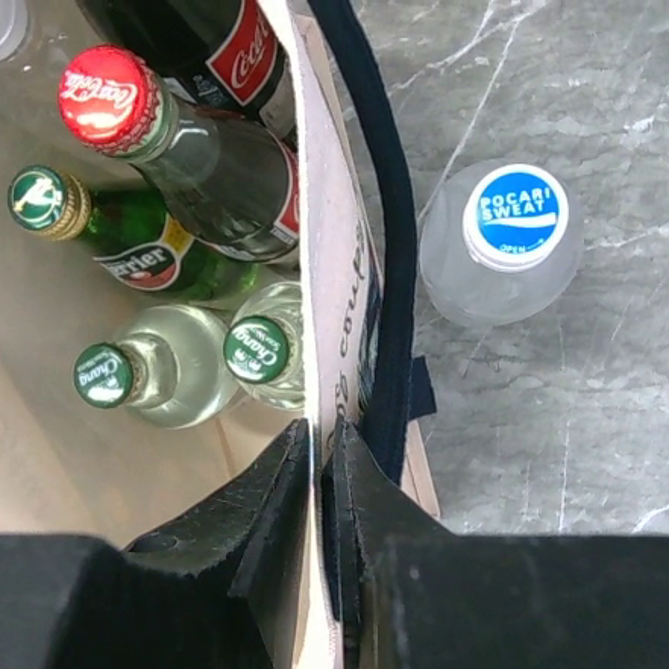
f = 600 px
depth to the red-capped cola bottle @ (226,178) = 21.4 cm
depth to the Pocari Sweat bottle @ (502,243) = 17.9 cm
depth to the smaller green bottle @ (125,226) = 26.5 cm
